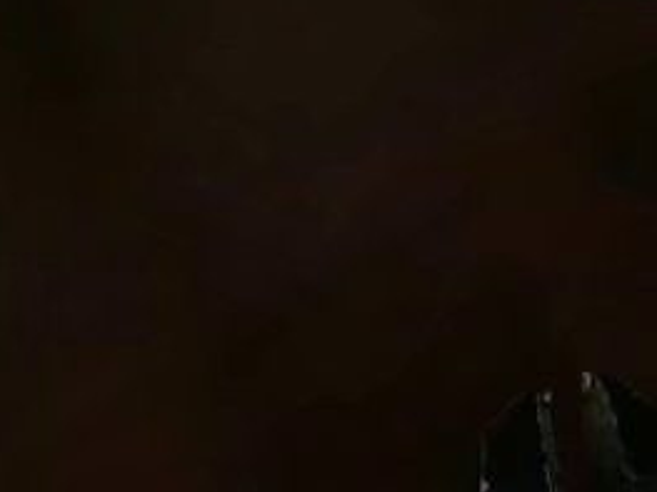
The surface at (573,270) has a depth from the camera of 10.8 inches.
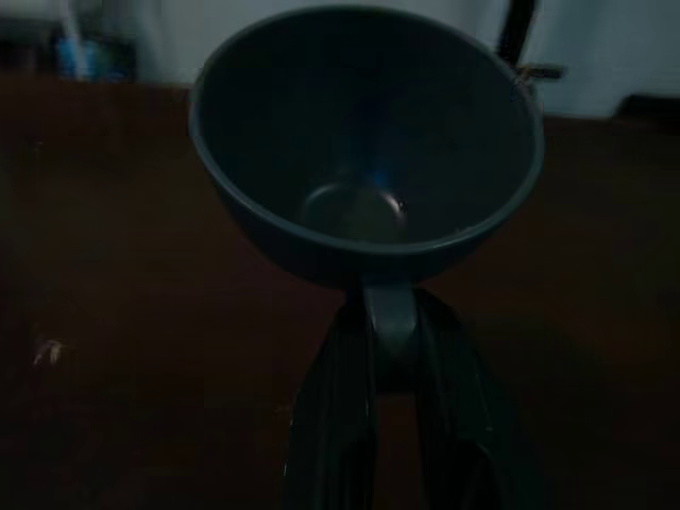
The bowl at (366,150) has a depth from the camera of 6.4 inches.
